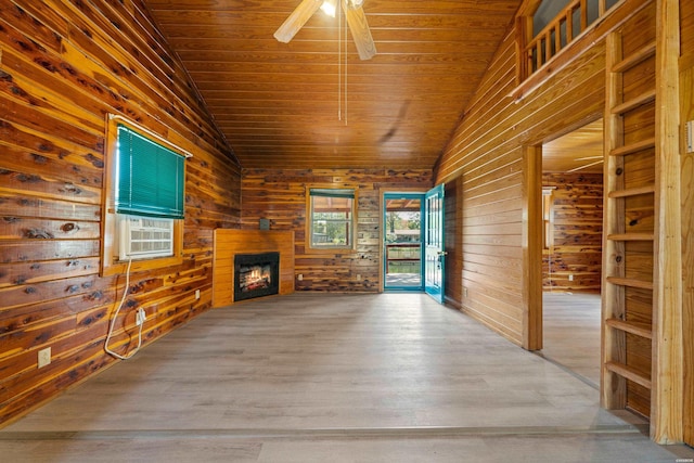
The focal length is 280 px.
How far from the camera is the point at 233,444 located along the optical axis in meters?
1.56

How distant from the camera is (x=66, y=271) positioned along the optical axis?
2018mm

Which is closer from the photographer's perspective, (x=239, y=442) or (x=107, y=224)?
(x=239, y=442)

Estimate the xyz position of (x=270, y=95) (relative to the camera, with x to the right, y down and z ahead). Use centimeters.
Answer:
(-106, -187, 391)

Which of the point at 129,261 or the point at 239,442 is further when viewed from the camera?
the point at 129,261

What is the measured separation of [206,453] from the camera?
4.91ft

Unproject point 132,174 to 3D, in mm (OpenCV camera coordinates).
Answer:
(-1954, -524, 2584)

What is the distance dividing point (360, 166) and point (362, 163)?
4.8 inches

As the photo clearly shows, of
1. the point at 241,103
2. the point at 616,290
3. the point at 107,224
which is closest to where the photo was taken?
the point at 616,290

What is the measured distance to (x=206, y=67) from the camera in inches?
138

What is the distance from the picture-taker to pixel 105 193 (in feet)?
7.61

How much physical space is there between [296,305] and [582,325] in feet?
12.8

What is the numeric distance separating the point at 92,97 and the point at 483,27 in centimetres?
382

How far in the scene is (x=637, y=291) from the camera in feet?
5.82

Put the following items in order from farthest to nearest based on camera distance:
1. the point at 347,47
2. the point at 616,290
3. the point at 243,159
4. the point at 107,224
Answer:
the point at 243,159 > the point at 347,47 > the point at 107,224 > the point at 616,290

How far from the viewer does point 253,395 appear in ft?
6.51

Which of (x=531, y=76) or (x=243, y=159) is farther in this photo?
(x=243, y=159)

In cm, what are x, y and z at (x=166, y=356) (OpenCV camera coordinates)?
(-165, 114, 259)

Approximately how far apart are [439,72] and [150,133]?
3389 mm

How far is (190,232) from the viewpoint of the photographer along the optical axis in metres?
3.66

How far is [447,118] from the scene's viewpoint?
4320mm

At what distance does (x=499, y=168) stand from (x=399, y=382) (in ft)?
8.41

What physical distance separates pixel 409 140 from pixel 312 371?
12.8 ft
